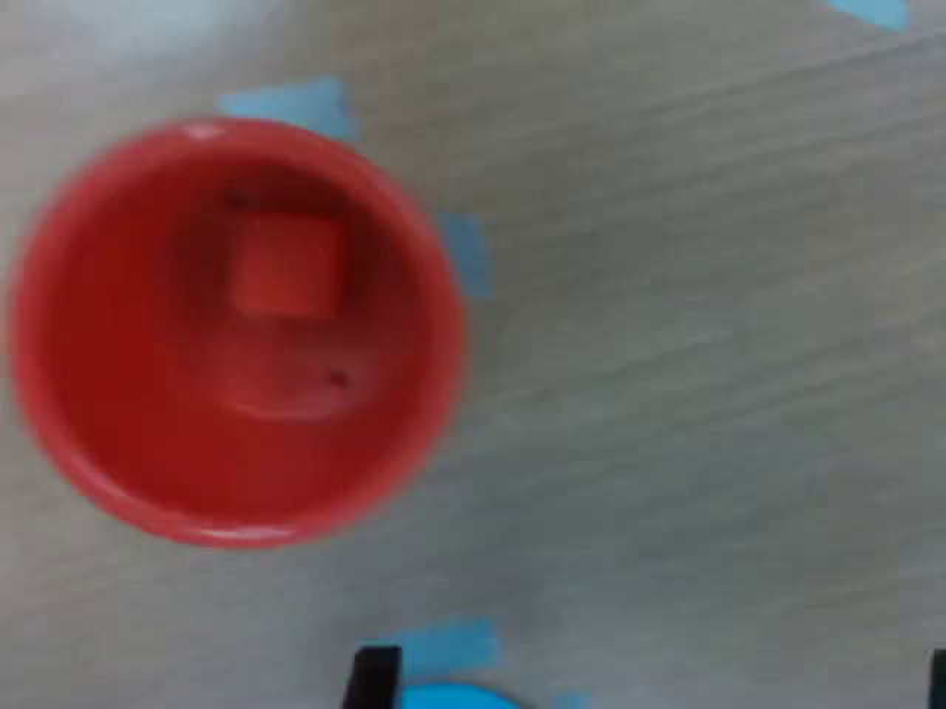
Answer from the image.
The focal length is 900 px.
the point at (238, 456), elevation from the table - 3.3 centimetres
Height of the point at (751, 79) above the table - 0.0 centimetres
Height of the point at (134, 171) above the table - 7.5 centimetres
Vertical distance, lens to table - 26.0 centimetres
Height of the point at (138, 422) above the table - 4.9 centimetres
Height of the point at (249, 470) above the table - 4.1 centimetres
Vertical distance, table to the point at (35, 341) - 7.4 centimetres
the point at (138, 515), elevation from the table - 7.6 centimetres
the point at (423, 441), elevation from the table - 7.5 centimetres
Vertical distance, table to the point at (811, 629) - 0.0 centimetres
